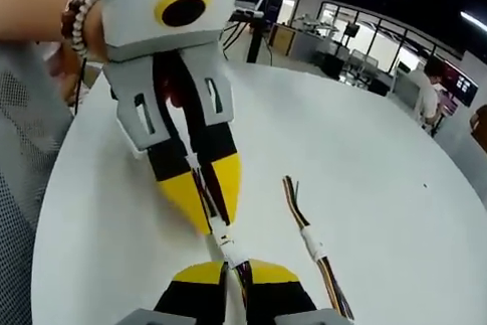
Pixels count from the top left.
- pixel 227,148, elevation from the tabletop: 6.6 cm
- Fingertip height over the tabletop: 3.0 cm
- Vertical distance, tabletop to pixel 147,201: 0.0 cm
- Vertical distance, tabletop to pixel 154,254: 0.0 cm
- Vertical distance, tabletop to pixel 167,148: 6.9 cm
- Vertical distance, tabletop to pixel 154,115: 8.4 cm
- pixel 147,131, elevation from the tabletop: 7.7 cm
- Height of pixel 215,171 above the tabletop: 5.7 cm
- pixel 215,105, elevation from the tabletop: 8.6 cm
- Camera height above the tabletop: 15.4 cm
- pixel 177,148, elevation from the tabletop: 6.9 cm
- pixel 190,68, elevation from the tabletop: 10.8 cm
